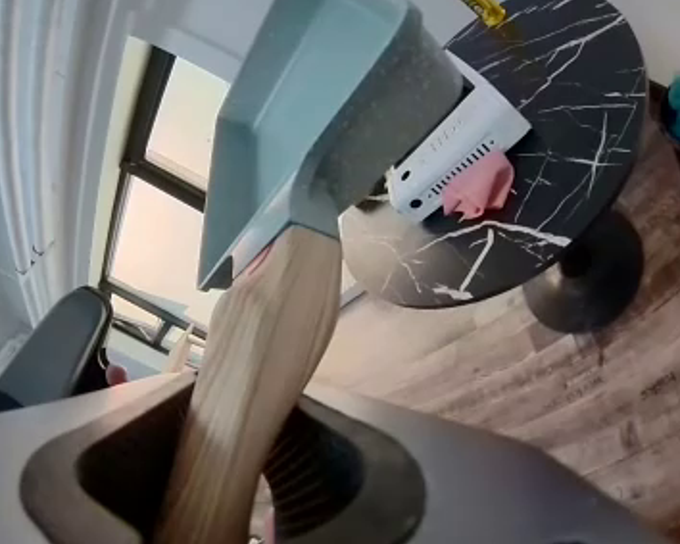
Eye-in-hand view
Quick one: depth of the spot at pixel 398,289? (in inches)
I'd estimate 22in.

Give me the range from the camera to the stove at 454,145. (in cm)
The camera is 46cm from the stove at 454,145.

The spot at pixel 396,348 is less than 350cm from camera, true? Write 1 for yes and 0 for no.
1

